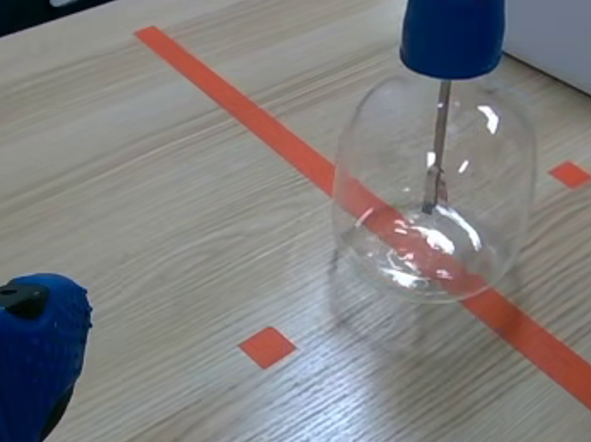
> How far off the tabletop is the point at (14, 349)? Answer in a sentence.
The point at (14, 349) is 17.6 cm above the tabletop.
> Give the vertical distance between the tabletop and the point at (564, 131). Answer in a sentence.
The point at (564, 131) is 0.0 cm above the tabletop.
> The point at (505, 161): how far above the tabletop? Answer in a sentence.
The point at (505, 161) is 7.7 cm above the tabletop.
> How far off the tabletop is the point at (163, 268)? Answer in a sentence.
Measured up from the tabletop, the point at (163, 268) is at 0.0 cm.
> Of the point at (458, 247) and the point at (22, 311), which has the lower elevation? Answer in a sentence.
Of the point at (458, 247) and the point at (22, 311), the point at (458, 247) is lower.
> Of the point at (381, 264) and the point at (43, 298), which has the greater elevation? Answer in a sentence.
Of the point at (381, 264) and the point at (43, 298), the point at (43, 298) is higher.
